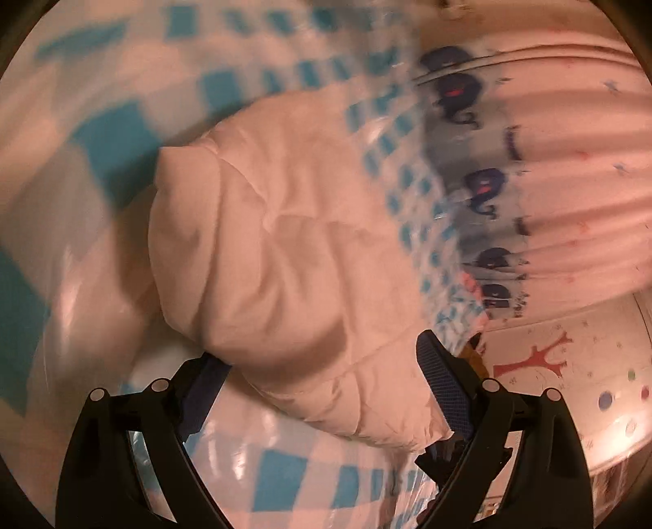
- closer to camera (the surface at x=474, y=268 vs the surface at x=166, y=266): the surface at x=166, y=266
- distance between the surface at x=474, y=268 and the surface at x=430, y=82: 95.2cm
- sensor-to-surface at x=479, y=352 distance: 145.5cm
